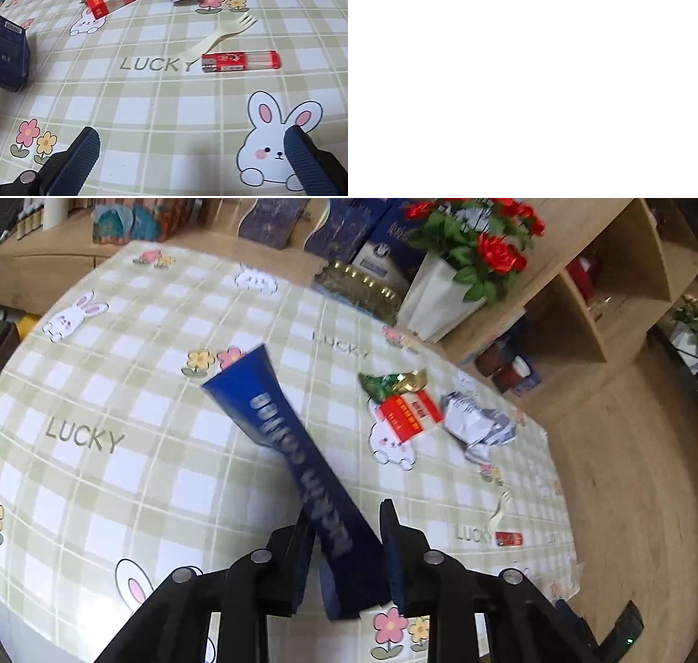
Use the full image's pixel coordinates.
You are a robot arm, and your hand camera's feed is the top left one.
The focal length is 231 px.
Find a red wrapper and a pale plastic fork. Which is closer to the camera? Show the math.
Red wrapper: pixel (239, 62), depth: about 24.0 cm
Pale plastic fork: pixel (218, 35), depth: about 28.2 cm
Compare the depths: 24.0 < 28.2
Closer: red wrapper
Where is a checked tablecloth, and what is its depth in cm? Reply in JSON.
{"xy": [323, 35], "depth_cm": 26.6}
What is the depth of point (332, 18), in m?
0.29
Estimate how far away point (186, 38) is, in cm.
29.3
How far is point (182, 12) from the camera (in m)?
0.34
